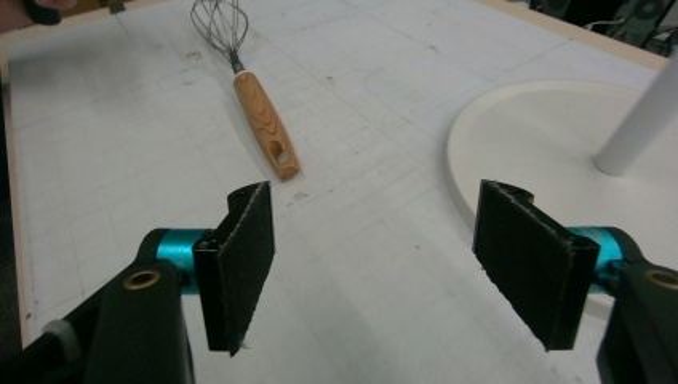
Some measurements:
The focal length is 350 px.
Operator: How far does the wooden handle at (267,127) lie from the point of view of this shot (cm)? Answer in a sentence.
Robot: The wooden handle at (267,127) is at a depth of 25.4 centimeters.
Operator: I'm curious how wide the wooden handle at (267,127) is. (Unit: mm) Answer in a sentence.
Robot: For the wooden handle at (267,127), the width is 21 millimeters.
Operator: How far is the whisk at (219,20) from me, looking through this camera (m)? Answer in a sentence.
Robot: The whisk at (219,20) sits 0.429 meters from the camera.
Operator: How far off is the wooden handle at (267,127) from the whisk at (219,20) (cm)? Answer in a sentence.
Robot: The whisk at (219,20) and the wooden handle at (267,127) are 26.0 centimeters apart.
